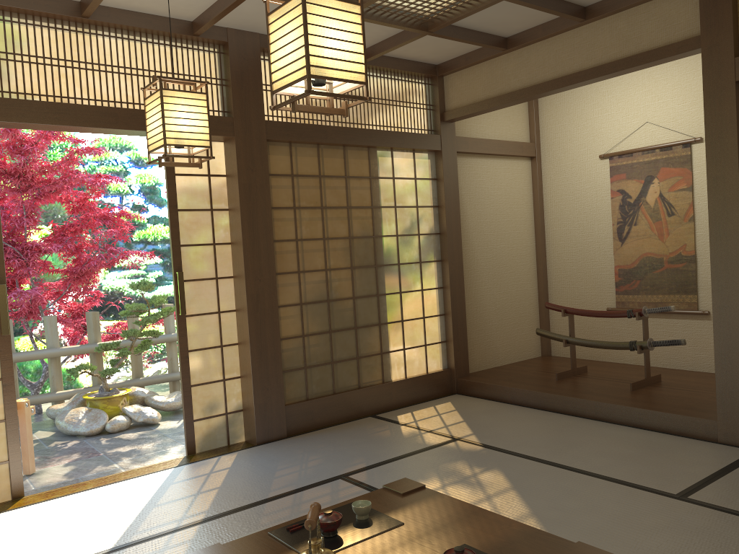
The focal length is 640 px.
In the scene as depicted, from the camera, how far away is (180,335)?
4497mm

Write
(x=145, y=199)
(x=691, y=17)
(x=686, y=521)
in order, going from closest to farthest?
(x=686, y=521) → (x=691, y=17) → (x=145, y=199)

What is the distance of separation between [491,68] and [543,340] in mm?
2887

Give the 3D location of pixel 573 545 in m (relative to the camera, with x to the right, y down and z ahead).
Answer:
(0.66, 0.87, 2.07)

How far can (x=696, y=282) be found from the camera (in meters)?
5.49

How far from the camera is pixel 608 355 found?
6.23m

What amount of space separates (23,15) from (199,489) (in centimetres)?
301

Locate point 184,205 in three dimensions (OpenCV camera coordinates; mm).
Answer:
(-1311, -509, 4533)

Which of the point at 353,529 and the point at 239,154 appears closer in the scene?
the point at 353,529

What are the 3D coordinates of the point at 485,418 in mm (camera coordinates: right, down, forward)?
(895, 1096, 4947)

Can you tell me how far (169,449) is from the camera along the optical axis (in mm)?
5053

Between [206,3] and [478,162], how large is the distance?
10.0ft

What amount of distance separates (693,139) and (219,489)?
4642 millimetres

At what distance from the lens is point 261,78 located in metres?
4.69

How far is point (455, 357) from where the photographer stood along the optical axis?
588 centimetres

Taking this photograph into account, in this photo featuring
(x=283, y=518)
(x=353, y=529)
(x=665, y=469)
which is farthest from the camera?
(x=665, y=469)

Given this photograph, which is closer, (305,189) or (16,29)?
(16,29)

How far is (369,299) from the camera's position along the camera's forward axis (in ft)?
17.7

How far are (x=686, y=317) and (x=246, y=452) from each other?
3.90 m

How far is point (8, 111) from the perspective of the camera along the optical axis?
3691 millimetres

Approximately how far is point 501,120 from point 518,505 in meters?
4.20

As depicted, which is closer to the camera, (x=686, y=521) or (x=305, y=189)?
(x=686, y=521)

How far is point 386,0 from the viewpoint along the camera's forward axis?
4111mm
